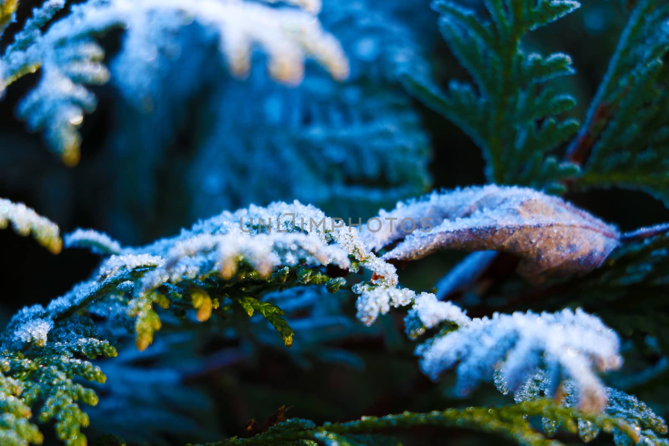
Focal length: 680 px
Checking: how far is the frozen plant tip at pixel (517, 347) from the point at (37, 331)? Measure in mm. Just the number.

90

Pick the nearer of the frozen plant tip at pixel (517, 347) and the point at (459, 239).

frozen plant tip at pixel (517, 347)

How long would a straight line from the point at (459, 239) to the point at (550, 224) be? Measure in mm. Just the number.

20

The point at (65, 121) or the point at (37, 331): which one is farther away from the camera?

point at (65, 121)

